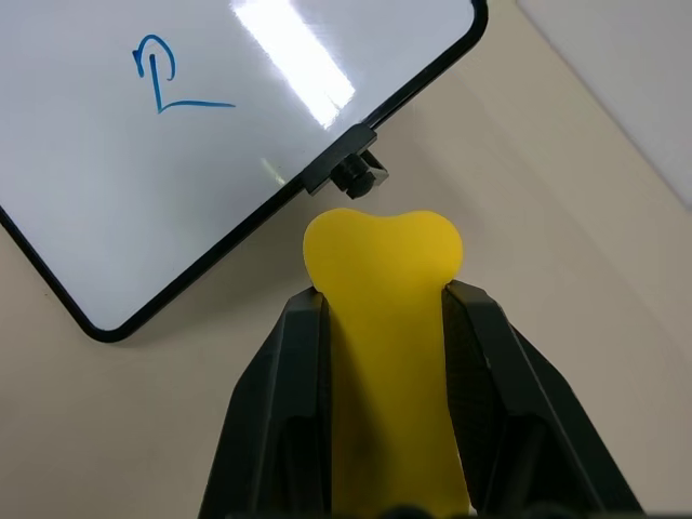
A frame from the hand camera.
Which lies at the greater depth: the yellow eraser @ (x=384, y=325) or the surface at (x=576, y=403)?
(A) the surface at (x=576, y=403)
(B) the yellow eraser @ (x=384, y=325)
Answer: B
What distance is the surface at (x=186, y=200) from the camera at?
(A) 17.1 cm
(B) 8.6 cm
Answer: A
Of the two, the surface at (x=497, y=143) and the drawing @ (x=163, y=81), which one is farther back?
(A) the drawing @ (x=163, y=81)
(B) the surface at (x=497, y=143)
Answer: B
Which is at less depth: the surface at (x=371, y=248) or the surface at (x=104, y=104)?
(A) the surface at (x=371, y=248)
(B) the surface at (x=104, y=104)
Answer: A
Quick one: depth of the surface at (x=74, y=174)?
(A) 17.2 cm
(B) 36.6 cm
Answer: A
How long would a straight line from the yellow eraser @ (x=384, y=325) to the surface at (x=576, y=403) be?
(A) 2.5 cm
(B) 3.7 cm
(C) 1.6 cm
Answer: B
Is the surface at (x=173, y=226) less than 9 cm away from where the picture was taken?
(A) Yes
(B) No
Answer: B
